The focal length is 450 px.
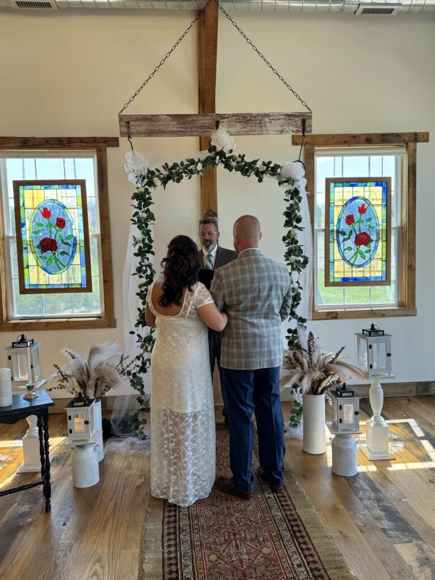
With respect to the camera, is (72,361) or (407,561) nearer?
(407,561)

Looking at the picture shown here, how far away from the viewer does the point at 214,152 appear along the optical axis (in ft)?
11.2

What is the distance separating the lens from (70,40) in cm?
422

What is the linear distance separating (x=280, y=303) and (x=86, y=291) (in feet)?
8.06

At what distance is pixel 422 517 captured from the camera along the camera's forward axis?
8.43 feet

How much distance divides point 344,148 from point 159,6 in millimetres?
2165

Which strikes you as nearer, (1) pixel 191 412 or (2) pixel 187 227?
(1) pixel 191 412

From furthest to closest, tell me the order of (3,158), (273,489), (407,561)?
1. (3,158)
2. (273,489)
3. (407,561)

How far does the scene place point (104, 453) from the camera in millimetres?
3537

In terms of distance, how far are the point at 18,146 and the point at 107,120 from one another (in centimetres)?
87

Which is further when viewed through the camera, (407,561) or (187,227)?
(187,227)

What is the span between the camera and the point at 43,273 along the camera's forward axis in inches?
177

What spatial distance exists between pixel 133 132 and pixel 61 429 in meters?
2.67

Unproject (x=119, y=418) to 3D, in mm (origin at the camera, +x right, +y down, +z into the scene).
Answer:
(-841, 1103, 3865)

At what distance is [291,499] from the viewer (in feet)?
9.12

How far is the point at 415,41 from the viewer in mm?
4496

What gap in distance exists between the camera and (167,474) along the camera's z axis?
273 cm

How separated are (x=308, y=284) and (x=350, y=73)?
2.27 m

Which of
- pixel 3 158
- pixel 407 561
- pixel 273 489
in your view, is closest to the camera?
pixel 407 561

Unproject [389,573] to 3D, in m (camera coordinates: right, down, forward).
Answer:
(0.80, 1.32, 2.11)

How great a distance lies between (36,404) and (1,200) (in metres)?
2.55

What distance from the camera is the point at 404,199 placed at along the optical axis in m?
4.66

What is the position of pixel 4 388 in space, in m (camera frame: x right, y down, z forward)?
(-1.25, 0.58, 2.65)
